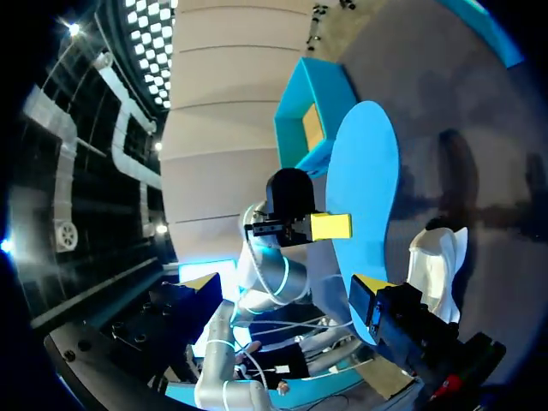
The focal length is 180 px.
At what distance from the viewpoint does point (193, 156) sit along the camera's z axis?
158.5 centimetres

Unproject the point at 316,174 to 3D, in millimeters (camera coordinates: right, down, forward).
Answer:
(111, -134, 653)

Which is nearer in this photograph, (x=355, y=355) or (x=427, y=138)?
(x=427, y=138)

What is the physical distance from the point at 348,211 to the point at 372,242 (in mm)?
37

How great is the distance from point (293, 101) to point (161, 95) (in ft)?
19.711

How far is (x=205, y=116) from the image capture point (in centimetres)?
173.0

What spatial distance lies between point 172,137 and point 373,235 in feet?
6.808

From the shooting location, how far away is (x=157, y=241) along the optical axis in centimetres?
521.0

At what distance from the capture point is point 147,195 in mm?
4894

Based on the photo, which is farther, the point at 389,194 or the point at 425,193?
the point at 425,193

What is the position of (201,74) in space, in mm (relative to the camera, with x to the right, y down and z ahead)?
(-1019, -1631, 1531)

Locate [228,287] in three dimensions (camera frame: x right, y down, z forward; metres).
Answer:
(-0.594, 0.783, 1.656)

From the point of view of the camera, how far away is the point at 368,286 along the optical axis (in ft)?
0.294

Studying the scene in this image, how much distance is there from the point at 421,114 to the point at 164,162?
199.5 cm

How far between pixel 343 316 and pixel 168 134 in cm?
218.1

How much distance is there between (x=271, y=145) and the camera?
1.803m

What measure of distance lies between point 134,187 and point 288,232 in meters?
6.343

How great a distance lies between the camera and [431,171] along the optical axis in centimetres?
25.4

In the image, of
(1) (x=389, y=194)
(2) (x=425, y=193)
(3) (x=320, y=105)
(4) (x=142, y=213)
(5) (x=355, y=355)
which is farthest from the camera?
(4) (x=142, y=213)

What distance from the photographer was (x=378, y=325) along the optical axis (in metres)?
0.068

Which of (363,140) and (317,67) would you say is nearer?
(363,140)

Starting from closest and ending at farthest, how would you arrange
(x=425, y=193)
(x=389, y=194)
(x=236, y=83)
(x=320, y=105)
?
(x=389, y=194) → (x=425, y=193) → (x=320, y=105) → (x=236, y=83)

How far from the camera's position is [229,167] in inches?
67.74
